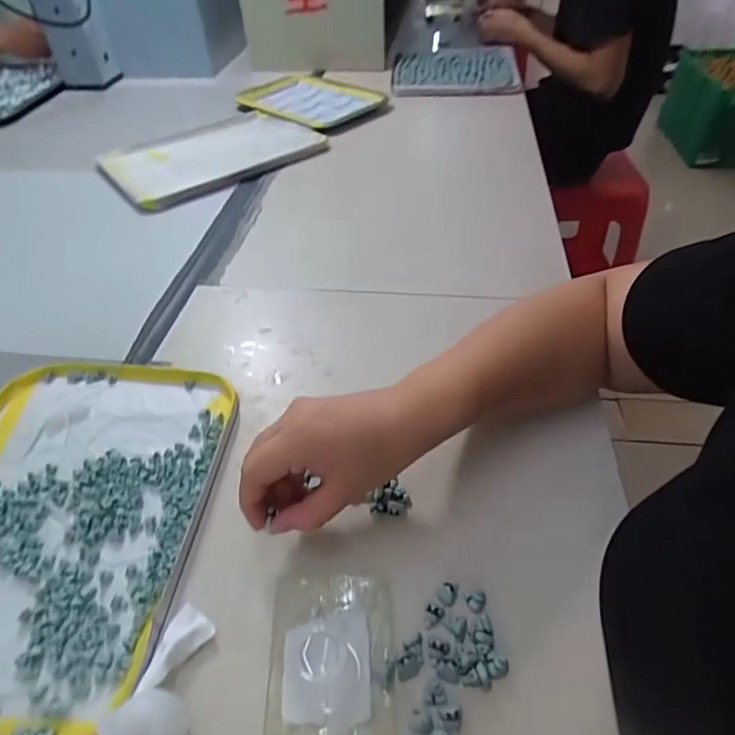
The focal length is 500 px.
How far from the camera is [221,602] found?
296 mm

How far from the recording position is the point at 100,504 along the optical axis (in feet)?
1.124

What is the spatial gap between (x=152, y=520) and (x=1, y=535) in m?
0.102

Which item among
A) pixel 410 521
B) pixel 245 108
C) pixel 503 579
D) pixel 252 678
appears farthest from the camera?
pixel 245 108

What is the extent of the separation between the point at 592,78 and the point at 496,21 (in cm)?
26.3

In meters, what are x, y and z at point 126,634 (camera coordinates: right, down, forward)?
(-0.142, 0.157, 0.285)

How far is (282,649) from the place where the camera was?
27.8 centimetres

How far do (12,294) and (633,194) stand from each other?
140.1 cm

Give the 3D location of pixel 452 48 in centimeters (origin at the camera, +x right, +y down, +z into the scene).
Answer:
(19.3, -72.2, 115.2)

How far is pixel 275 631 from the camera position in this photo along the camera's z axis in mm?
283

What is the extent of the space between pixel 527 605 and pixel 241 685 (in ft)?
0.554

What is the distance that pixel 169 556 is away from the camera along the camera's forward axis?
0.314 metres

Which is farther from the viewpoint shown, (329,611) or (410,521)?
(410,521)

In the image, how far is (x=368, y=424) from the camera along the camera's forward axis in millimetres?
283

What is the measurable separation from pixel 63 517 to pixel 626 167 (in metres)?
1.398

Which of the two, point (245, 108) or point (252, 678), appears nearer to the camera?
point (252, 678)

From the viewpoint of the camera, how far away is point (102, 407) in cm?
41.6

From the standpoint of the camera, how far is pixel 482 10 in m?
1.233

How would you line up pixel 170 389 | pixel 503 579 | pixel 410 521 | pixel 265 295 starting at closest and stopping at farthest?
pixel 503 579
pixel 410 521
pixel 170 389
pixel 265 295

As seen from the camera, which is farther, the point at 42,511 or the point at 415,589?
the point at 42,511

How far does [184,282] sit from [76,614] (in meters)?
0.379

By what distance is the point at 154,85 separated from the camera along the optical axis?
1.108 meters

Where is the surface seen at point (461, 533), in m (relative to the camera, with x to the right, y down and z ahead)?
(0.062, 0.112, 0.330)
